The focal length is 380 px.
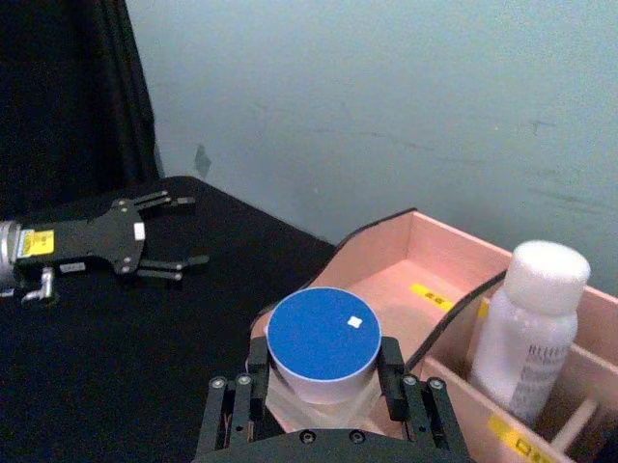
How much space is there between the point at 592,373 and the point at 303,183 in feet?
1.425

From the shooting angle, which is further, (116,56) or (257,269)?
(116,56)

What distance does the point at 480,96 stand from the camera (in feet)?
1.160

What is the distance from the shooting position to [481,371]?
0.231m

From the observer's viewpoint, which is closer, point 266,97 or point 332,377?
point 332,377

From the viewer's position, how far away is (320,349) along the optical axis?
148 mm

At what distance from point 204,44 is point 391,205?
0.439m

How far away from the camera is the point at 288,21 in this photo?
1.620 ft

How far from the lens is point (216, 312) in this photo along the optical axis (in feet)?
1.471

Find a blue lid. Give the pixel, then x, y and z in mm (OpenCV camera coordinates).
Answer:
(322, 339), at (6, 43, 151)

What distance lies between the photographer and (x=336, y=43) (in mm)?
451

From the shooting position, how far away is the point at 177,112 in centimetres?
80.2

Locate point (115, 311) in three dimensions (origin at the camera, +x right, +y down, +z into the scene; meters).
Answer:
(-0.227, 0.095, 0.450)

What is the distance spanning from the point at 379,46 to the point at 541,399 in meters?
0.360

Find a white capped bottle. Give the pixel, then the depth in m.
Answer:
(529, 329), 0.196 m

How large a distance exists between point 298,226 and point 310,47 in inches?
10.70

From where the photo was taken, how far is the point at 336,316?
157mm

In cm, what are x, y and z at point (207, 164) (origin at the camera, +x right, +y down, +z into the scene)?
(-20.6, -14.0, 78.7)

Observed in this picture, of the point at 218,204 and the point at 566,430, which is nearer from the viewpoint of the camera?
the point at 566,430
